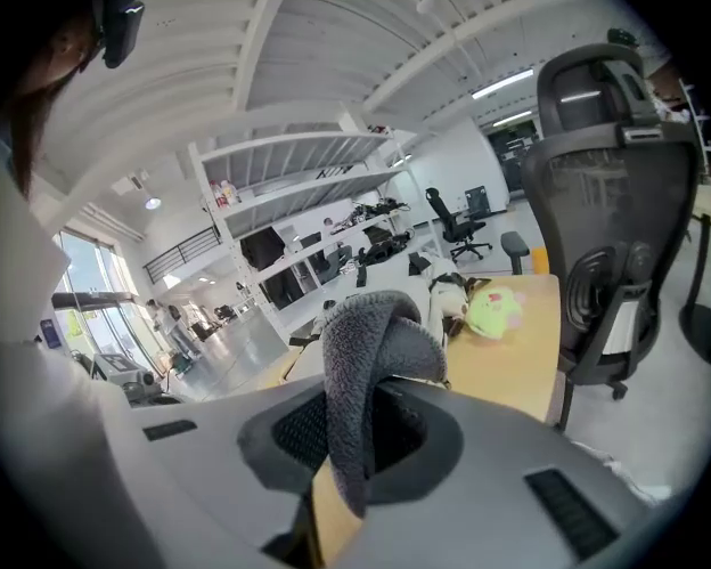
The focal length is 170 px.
(1) How much is the distance from the green plush toy at (x=493, y=311) to the point at (x=244, y=270)?
1) 1.766 metres
2) 1.076 metres
Solution: 2
(2) Distance of the point at (x=239, y=216) relative to the point at (x=403, y=412)?
1) 0.728 metres
2) 1.283 metres
Solution: 2
(3) depth of the green plush toy at (x=493, y=311)
1) 0.114 metres
2) 0.233 metres
Solution: 2
(4) If I'm looking through this camera, how far away is the point at (x=239, y=216)?
1) 1.342 metres
2) 0.958 metres
Solution: 2
(5) Depth of the point at (x=357, y=307) from the viewer?
1) 0.054 metres
2) 0.083 metres
Solution: 2
(6) Can you tell if the point at (x=403, y=412) is more than 0.03 metres away from the camera?
1) No
2) Yes
Solution: 2
(7) does the point at (x=333, y=364) sit further than 0.1 metres away from the lens
1) No
2) Yes
Solution: 1
(8) Any idea how far the point at (x=357, y=307) is from the point at (x=391, y=203)?
1) 2.021 metres
2) 0.941 metres
Solution: 1
